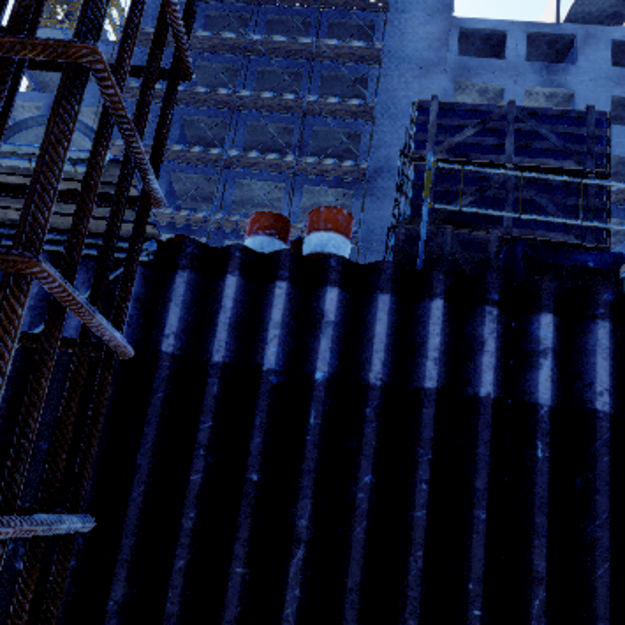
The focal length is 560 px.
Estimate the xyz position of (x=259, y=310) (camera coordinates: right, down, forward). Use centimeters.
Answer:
(-56, 0, 561)

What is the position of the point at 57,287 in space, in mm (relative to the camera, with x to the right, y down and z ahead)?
(-427, -40, 902)

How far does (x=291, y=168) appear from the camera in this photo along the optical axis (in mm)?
33108

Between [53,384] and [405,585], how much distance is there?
369cm

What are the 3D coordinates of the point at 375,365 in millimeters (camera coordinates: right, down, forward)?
(561, 511, 5327)

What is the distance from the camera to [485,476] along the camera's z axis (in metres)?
5.01

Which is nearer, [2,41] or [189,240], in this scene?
[2,41]

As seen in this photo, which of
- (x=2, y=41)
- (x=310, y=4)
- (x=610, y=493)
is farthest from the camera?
(x=310, y=4)

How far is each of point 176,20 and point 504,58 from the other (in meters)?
43.8

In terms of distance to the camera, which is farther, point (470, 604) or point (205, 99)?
point (205, 99)

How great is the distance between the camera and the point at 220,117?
35.1 m

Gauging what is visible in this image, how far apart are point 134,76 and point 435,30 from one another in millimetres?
40247

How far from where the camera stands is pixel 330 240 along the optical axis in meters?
6.50

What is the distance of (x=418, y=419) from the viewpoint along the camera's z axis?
5.19m

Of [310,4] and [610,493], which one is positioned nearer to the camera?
[610,493]

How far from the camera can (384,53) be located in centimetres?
3681

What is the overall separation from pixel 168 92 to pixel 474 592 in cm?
464

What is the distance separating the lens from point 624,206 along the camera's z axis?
1307 inches

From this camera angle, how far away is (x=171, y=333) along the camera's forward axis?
538cm

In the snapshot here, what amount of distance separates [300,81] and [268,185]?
8051 millimetres

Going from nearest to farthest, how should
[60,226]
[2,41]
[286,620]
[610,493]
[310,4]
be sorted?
1. [2,41]
2. [286,620]
3. [610,493]
4. [60,226]
5. [310,4]

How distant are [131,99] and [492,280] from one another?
34696 mm

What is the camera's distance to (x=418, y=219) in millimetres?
6876
